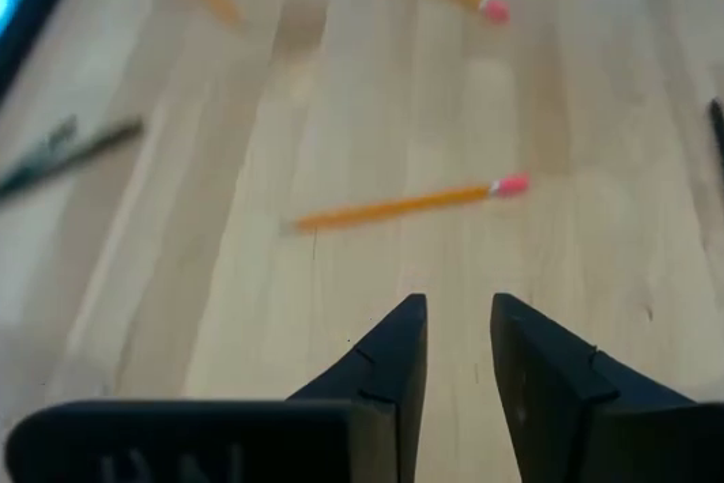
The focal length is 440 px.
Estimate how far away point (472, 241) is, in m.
0.347
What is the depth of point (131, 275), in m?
0.339
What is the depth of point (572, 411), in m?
0.060
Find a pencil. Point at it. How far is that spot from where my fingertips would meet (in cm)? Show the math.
Where the fingertips would meet: at (459, 319), depth ≈ 11.0 cm
Pencil: at (408, 204), depth ≈ 35.8 cm
Ahead = object depth - fingertip depth = 35.8 - 11.0 = 24.8 cm
Right of the fingertips ≈ -1.8 cm
Down from the fingertips ≈ -5.0 cm
Straight-line distance = √(ahead² + right² + down²) = √(24.8² + (-1.8)² + (-5.0)²) = 25.4 cm
